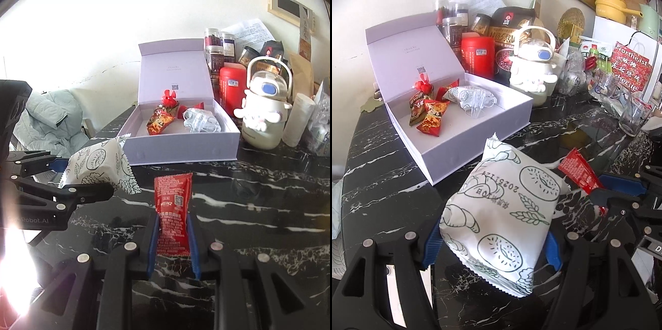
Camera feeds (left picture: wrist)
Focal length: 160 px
Q1. From where this photo was taken, how far away is the red canister seen at <232, 86>? (in cm) Tell me briefly.
A1. Estimated at 38.2 centimeters.

Q2. Depth reading at the box stand dark jars seen at <216, 49>? (in cm) Tell me briefly.
A2. Roughly 38.1 centimeters.

Q3. Measured from the camera, is the surface at <137, 253> farther than the red Heinz sauce sachet seen at <174, 210>?
A3. no

Q4. What's the distance from my viewpoint to the surface at <248, 173>? (in cm) Tell me briefly.
A4. About 24.6 centimeters from the camera.

